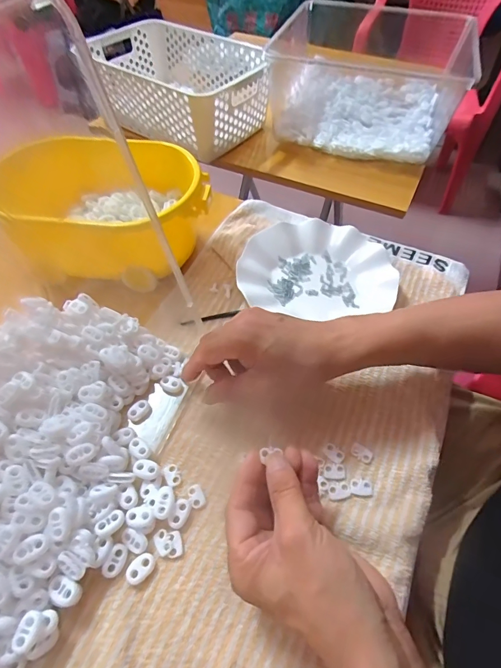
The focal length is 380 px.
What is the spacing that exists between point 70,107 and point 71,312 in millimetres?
2075

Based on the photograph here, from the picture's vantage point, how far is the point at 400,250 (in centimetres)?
50.2

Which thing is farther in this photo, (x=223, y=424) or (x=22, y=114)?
(x=22, y=114)

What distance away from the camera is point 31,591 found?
0.26 meters

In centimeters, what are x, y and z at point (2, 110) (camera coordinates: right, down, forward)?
(-122.9, -110.7, 186.8)

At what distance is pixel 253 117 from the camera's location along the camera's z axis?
0.65 metres

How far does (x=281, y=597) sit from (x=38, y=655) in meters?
0.17

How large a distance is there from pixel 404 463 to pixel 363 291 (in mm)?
197

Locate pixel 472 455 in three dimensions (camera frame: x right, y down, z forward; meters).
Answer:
(0.227, 0.124, 0.386)

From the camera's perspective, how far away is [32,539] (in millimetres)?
263

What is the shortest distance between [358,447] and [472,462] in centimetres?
13.8

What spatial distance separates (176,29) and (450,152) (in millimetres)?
1096

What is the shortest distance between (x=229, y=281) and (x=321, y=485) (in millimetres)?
252

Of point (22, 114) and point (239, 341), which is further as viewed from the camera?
point (22, 114)

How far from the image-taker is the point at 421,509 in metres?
0.31

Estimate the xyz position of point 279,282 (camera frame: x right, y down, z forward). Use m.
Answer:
(0.035, -0.062, 0.456)

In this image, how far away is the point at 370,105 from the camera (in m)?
0.75

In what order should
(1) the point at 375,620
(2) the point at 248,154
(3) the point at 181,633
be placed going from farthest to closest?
(2) the point at 248,154, (3) the point at 181,633, (1) the point at 375,620

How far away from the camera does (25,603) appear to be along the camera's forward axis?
0.25m

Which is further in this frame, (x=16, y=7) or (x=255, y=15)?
(x=16, y=7)

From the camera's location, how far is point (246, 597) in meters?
0.24

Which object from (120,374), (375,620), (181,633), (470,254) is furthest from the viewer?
(470,254)

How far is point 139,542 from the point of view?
0.29 metres
